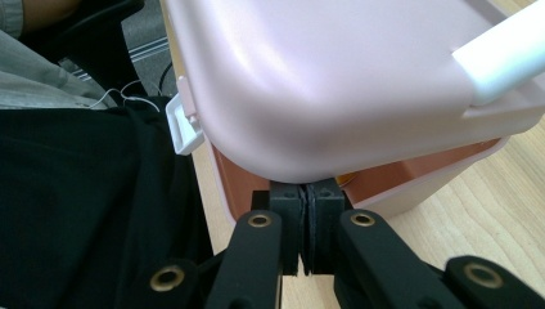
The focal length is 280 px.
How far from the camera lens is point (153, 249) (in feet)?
0.820

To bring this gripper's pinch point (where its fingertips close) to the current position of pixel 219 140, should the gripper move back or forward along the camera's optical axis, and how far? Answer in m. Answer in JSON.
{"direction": "back", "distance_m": 0.026}

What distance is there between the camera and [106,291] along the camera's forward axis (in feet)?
0.759

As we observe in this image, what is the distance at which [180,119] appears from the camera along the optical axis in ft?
0.668

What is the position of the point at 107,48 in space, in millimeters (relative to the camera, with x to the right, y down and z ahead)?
(-250, -160, 421)

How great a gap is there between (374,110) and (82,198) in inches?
10.47

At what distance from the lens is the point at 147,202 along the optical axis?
0.265 m

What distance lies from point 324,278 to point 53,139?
0.927 ft

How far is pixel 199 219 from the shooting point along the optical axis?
0.955 feet

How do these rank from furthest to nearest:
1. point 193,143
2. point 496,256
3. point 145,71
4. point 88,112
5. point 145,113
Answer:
point 145,71
point 145,113
point 88,112
point 496,256
point 193,143

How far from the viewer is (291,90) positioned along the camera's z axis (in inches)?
2.81

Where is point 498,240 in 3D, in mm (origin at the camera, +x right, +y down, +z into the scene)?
(187, 71, 229)

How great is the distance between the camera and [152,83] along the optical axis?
4.033ft

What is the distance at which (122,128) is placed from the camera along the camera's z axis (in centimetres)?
31.3

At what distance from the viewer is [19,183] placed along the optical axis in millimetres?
231

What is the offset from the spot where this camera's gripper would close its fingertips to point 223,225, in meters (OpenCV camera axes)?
(-0.057, 0.063, 0.160)

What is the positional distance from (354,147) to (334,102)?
0.057 feet

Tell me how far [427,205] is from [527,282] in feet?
0.280

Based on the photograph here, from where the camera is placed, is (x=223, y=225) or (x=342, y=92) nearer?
(x=342, y=92)

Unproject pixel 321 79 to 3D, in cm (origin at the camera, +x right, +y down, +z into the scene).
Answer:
(1.3, -2.0, 7.3)

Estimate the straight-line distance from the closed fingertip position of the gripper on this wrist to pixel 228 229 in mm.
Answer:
178

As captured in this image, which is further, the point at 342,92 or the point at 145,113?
the point at 145,113

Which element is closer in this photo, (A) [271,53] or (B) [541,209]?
(A) [271,53]

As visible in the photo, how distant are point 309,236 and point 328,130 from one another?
0.032 m

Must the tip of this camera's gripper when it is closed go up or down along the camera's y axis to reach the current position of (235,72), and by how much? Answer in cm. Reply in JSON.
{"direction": "up", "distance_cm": 2.8}

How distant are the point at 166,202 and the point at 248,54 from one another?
22.9 cm

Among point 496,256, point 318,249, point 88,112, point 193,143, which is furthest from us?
point 88,112
